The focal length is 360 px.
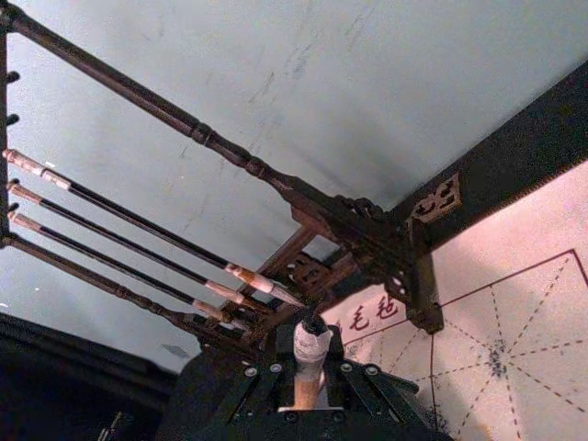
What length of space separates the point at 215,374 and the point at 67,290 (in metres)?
0.354

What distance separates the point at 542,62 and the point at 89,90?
399 millimetres

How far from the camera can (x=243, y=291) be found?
34.3 cm

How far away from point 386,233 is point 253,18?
19.8 centimetres

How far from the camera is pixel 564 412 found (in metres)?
0.163

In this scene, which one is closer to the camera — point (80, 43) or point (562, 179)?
point (562, 179)

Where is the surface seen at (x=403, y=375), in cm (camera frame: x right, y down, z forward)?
(8.0, 11.0, 25.6)

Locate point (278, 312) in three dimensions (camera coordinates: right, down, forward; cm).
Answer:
(-1.3, 9.2, 36.4)

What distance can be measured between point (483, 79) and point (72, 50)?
0.288 meters

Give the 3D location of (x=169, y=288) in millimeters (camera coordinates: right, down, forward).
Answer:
(-120, 66, 355)

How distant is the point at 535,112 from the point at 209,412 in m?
0.588

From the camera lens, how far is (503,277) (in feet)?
0.736

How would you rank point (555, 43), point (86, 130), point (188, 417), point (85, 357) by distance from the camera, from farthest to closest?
point (85, 357) > point (188, 417) > point (86, 130) > point (555, 43)

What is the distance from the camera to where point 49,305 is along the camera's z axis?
802 mm

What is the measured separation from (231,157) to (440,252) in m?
0.180

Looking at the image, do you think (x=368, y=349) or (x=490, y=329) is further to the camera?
(x=368, y=349)

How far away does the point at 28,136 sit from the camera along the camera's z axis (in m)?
0.421

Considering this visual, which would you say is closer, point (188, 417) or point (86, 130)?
point (86, 130)

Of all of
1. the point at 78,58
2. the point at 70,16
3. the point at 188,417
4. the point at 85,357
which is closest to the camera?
the point at 78,58

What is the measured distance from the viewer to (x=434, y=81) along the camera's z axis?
0.956 feet

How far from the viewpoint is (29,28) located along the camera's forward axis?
20.3cm

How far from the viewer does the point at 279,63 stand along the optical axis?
0.999ft

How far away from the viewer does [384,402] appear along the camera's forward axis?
132 millimetres
